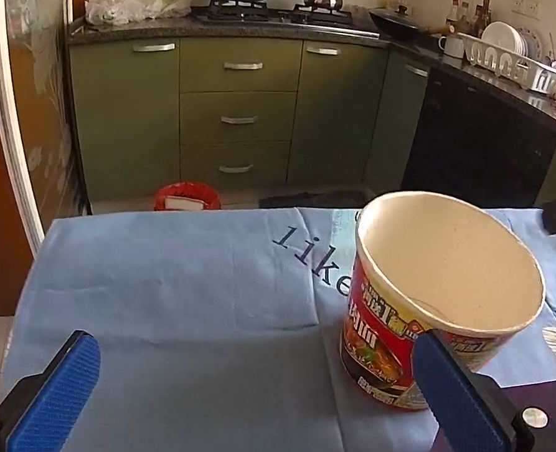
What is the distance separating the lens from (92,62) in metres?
1.143

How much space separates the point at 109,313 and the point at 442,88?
1314 millimetres

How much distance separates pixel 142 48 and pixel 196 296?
118.1 cm

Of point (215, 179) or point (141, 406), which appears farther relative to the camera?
point (215, 179)

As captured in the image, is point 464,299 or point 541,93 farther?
point 541,93

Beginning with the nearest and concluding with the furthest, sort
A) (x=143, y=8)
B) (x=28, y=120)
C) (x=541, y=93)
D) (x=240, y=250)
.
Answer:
1. (x=240, y=250)
2. (x=28, y=120)
3. (x=541, y=93)
4. (x=143, y=8)

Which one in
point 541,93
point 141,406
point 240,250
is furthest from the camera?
point 541,93

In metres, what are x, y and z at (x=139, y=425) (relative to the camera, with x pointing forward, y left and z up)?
(0.205, 0.085, -0.125)

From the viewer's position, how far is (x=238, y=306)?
0.959 ft

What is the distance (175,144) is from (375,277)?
135.2 centimetres

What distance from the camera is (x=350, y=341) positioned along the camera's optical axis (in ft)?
0.810

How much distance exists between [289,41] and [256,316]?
130.1cm

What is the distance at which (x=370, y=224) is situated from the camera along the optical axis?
0.796ft

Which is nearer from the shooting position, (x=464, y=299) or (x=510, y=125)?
(x=464, y=299)

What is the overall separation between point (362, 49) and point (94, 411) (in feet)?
5.112

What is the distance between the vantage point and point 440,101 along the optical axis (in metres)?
1.239

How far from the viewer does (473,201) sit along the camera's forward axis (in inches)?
45.88

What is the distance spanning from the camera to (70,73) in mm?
1227

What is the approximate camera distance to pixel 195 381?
0.238 metres

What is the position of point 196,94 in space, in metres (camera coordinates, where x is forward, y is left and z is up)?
(1.344, 0.297, 0.489)

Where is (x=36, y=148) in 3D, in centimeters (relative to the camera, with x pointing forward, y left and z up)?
(84.9, 63.0, 20.7)

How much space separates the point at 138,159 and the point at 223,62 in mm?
500

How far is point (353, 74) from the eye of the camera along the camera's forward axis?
148.3 cm
